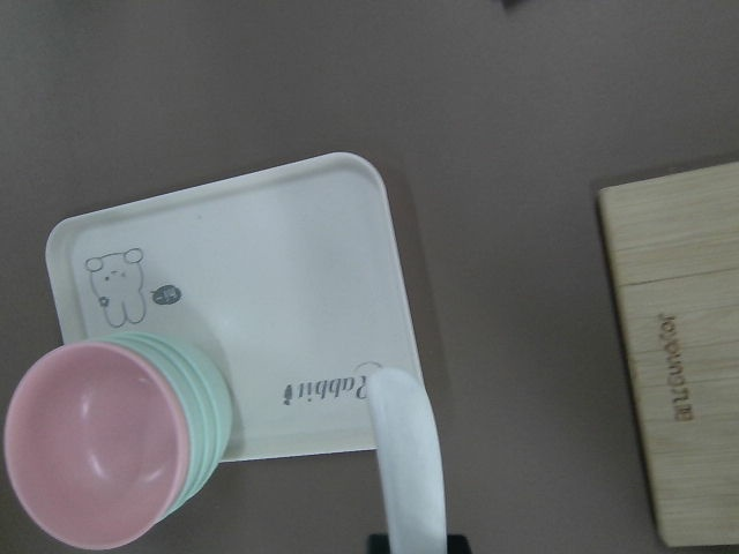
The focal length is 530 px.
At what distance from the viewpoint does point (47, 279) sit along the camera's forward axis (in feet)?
1.57

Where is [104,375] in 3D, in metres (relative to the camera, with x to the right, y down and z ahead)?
(-0.191, 0.072, 0.383)

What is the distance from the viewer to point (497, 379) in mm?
380

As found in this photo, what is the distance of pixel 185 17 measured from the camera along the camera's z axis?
422 millimetres

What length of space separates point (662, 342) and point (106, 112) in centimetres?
45.7

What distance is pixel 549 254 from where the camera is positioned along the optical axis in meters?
0.36

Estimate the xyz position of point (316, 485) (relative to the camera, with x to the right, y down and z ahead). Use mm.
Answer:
(-43, 167, 423)

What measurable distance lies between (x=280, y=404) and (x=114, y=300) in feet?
0.56

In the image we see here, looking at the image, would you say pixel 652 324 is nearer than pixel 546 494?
Yes

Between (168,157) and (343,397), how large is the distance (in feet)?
0.79

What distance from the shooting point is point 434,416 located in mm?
394

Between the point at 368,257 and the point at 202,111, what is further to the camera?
the point at 202,111

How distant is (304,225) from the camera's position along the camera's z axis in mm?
408

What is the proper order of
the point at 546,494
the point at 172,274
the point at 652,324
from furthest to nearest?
the point at 172,274 > the point at 546,494 > the point at 652,324

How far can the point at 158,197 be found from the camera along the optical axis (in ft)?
1.42

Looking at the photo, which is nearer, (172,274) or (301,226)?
(301,226)

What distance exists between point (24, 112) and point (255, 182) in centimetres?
23.5

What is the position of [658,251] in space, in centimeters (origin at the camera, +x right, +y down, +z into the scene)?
(18.0, -1.5, 33.3)

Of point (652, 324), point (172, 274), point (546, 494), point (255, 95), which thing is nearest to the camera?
point (652, 324)

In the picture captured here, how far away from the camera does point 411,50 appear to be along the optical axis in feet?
1.24

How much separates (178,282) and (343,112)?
7.60 inches

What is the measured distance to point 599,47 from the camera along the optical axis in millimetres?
348

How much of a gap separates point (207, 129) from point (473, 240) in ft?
0.75
